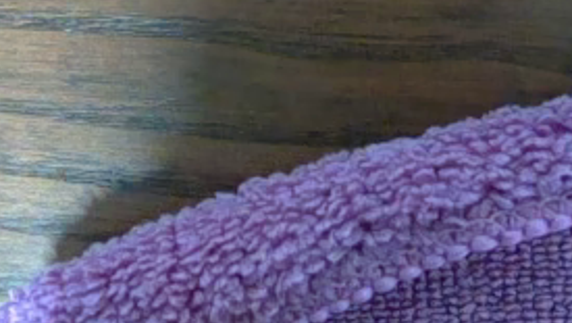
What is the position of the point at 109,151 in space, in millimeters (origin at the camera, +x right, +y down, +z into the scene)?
(-26, -2, 97)

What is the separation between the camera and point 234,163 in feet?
0.312

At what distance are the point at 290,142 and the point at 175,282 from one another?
25 millimetres

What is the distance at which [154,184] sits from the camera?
9.7 cm

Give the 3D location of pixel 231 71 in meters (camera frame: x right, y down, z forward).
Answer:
(-0.008, -0.012, 0.093)

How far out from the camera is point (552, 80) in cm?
8.8

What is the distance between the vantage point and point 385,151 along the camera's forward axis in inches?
3.37

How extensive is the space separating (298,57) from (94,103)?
3.0 centimetres

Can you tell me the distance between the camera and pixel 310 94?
0.303ft

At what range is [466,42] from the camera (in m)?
0.089

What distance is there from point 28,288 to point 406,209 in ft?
0.173

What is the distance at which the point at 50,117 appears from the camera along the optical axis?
9.7 centimetres

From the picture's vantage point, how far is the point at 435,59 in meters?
0.090

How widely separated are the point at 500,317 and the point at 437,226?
20 mm

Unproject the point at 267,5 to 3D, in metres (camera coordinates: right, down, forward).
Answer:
(-0.003, -0.021, 0.091)

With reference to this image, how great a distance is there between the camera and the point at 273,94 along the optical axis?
0.305ft

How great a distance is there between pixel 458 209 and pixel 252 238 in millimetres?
24

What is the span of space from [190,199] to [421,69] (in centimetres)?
3.7
